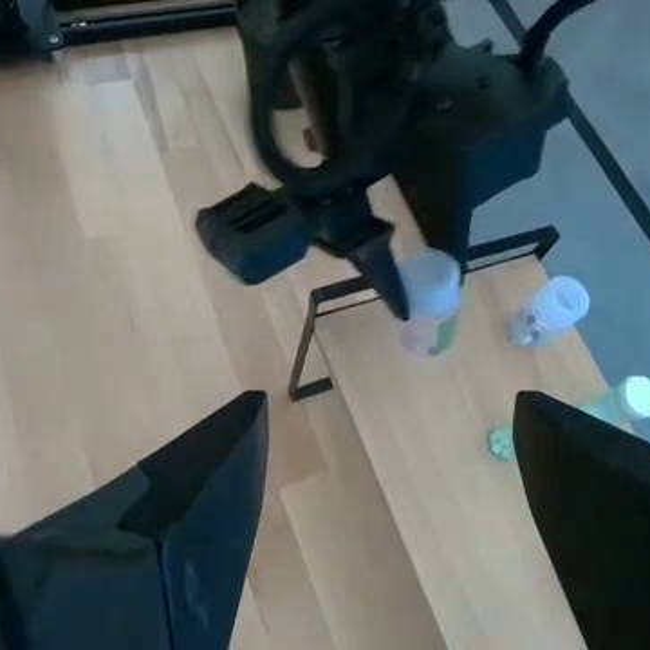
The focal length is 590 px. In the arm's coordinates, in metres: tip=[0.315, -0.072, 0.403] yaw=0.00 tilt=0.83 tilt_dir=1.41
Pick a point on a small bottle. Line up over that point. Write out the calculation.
Small bottle: pixel (428, 271)
Going straight down, the gripper lands at: (255, 567)
Gap right in the picture: about 0.066 m
Gap up in the picture: about 0.124 m
Picture right, in the arm's axes = (cos(yaw), sin(yaw)) = (cos(0.00), sin(0.00)) = (1.000, 0.000)
Picture up, in the arm's axes = (-sin(yaw), cos(yaw)) = (0.000, 1.000)
Move = gap right * picture right + gap up * picture up = 0.066 * (1.000, 0.000) + 0.124 * (0.000, 1.000) = (0.066, 0.124) m
Goal = tip + move = (0.315, -0.072) + (0.066, 0.124) = (0.381, 0.052) m
Length of the move = sqrt(0.066^2 + 0.124^2) = 0.140 m
Lined up before the move (within 0.02 m)? 0.140 >= 0.02, so no
